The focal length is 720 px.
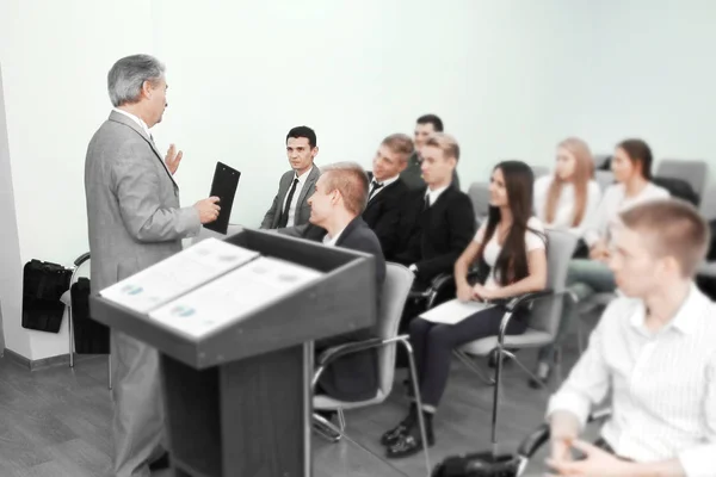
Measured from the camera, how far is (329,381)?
8.51 ft

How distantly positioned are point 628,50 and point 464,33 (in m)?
0.54

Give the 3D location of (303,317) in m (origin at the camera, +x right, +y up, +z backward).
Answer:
(-0.14, -0.20, -1.81)

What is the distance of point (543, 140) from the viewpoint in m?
1.83

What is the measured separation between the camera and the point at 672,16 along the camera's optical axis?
155 cm

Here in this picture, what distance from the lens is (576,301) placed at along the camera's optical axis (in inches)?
69.6

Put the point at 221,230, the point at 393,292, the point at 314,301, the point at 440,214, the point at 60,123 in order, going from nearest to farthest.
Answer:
1. the point at 314,301
2. the point at 440,214
3. the point at 393,292
4. the point at 221,230
5. the point at 60,123

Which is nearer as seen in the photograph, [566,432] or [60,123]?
[566,432]

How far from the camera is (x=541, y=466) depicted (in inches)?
70.8

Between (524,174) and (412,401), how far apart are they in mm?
990

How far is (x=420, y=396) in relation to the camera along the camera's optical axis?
242 cm

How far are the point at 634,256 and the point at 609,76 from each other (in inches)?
18.2

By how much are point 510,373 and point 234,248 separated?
875 mm

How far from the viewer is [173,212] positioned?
8.78 ft

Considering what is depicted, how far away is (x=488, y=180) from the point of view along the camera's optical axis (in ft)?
6.57

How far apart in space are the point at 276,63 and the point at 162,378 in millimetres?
1392

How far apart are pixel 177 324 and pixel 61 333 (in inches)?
109

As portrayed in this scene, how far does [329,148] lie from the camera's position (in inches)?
111

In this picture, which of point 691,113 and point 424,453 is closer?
point 691,113

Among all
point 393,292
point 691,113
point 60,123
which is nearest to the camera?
point 691,113

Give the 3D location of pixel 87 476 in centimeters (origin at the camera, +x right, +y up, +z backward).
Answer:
(-108, -96, -291)

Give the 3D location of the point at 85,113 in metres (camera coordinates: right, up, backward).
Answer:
(-1.51, 0.69, -4.00)
